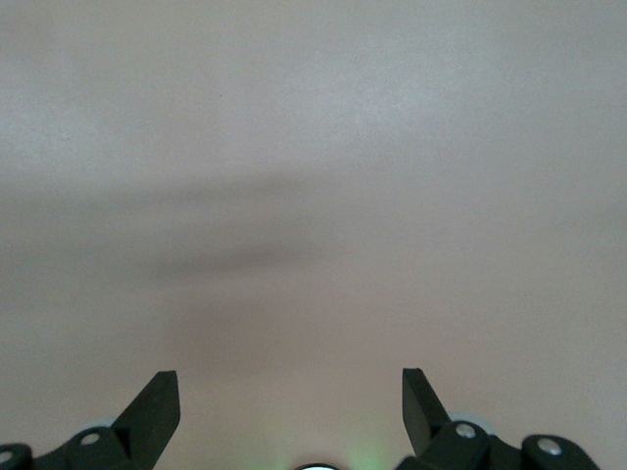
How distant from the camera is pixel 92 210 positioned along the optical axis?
590mm

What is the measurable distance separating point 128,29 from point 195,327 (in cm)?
46.2

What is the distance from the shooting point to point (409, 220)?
1.949 ft

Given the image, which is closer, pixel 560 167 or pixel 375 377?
pixel 560 167

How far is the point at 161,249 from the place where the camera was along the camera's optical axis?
1.992 ft

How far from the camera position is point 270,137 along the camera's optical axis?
560mm

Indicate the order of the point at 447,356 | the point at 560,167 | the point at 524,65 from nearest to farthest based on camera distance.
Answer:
the point at 524,65 → the point at 560,167 → the point at 447,356

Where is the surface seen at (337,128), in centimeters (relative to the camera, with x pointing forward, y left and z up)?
(55.6, -3.2, 15.8)

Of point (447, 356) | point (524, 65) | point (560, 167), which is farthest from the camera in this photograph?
point (447, 356)

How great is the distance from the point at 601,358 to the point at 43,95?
99.2 centimetres

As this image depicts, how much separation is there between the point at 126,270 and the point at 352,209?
37.9cm

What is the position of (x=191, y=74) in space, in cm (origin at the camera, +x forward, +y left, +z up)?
(53.6, 17.7, 23.0)

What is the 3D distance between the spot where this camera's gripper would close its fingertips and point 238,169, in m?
0.452

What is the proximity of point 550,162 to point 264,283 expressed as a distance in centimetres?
48.1

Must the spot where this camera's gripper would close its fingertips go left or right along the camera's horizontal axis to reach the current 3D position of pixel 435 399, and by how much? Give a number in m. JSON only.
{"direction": "right", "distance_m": 0.049}

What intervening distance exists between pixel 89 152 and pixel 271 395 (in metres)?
0.501

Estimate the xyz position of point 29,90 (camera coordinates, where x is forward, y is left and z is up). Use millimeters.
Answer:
(542, 413, 211)

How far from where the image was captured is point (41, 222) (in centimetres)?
59.5

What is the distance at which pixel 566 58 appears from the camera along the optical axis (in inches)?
20.83

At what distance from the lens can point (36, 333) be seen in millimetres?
646

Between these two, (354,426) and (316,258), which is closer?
(316,258)

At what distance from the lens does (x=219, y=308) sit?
0.634 m

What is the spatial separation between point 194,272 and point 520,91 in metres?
0.566

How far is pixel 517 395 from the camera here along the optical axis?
679mm

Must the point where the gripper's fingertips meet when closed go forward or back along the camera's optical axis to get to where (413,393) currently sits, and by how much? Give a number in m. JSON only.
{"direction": "back", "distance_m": 0.036}

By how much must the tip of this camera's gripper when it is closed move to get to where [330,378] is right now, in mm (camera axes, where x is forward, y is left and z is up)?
(507, -37, -192)

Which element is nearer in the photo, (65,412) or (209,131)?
(209,131)
